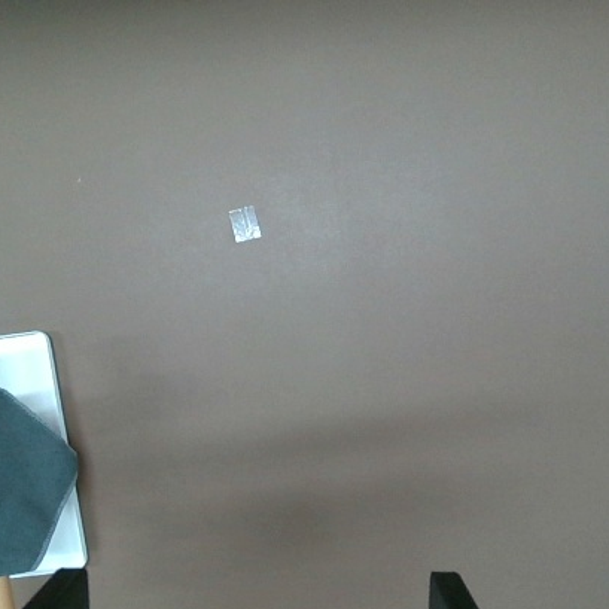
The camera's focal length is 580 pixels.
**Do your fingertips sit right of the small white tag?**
Yes

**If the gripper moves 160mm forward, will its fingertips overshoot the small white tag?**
No

